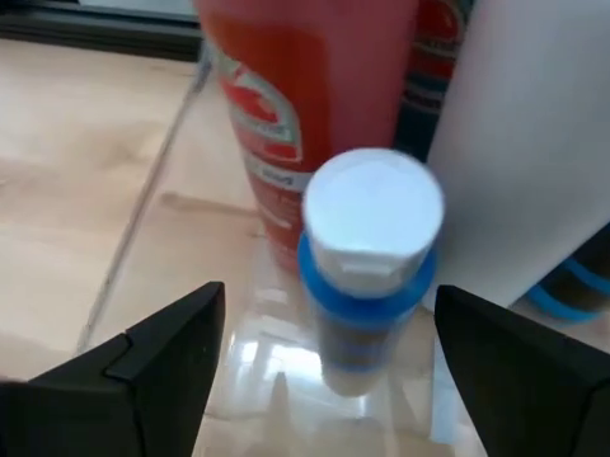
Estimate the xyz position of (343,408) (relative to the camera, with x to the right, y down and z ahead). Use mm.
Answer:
(15, 70, 159)

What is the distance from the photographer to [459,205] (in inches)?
4.24

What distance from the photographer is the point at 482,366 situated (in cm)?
8.6

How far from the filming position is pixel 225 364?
170mm

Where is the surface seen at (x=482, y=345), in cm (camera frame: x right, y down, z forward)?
(3.6, 2.4, 8.5)

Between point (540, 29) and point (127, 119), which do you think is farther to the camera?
point (127, 119)

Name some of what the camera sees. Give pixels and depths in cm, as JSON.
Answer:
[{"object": "small blue bottle", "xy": [370, 259], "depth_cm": 7.7}, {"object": "red bottle", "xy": [310, 88], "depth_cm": 8.6}]

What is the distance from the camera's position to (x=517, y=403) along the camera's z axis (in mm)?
75

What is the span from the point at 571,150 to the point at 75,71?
288 mm

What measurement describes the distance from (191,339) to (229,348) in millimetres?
98

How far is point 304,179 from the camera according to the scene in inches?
4.50

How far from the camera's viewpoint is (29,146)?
23.6cm

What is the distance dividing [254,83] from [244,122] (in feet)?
0.053

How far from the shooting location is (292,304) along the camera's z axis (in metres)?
0.180

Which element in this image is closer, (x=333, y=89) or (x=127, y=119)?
(x=333, y=89)

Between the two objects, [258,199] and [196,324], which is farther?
[258,199]

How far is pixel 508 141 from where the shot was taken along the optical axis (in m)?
0.083

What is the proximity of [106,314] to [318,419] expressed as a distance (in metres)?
0.105
